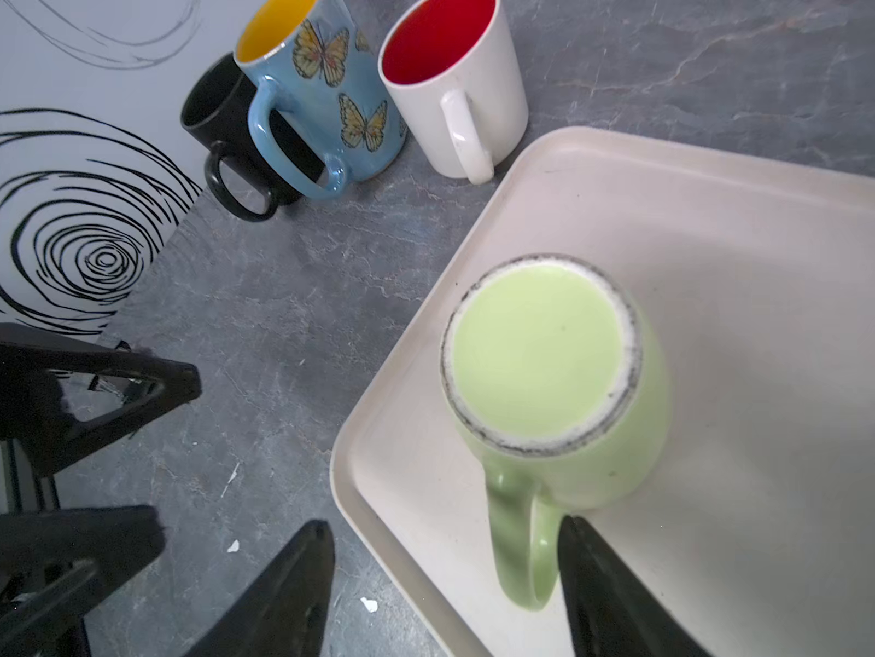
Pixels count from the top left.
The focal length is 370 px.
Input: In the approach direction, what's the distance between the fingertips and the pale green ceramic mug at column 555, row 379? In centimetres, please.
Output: ~2.1 centimetres
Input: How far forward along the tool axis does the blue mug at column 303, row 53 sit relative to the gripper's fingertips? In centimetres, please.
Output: ~22.6 centimetres
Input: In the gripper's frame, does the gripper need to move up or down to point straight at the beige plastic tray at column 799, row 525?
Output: Down
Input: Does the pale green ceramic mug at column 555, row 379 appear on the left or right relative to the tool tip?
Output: Right
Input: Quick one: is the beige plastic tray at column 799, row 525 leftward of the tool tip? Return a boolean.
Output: False
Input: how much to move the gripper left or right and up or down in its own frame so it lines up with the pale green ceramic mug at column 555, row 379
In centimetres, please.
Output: 3.0 centimetres to the right, 3.1 centimetres up
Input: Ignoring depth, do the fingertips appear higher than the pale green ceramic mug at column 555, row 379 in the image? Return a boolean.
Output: False
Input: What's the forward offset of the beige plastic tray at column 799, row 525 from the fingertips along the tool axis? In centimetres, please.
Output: ~3.4 centimetres
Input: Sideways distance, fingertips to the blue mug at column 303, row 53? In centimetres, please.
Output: 9.4 centimetres to the left
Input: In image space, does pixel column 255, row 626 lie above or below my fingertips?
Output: Below
